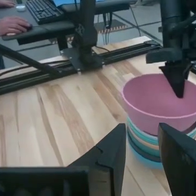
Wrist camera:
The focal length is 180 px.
Query: Say the depth of the pink bowl near (163, 104). In meters, please. Just the number.
Result: 0.372
Query: The pink bowl near (163, 104), left or right of the fingertips, and how much? In meters, please. Just the number. Count right as positive.
Result: 0.071
